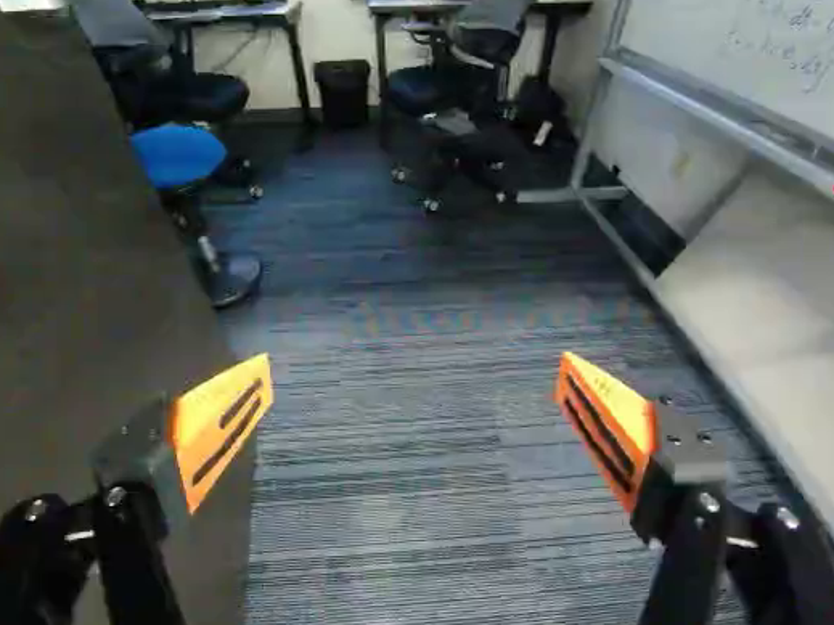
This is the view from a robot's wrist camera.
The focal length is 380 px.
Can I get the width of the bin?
approximately 0.31m

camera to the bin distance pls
approximately 2.46m

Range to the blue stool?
approximately 1.10m

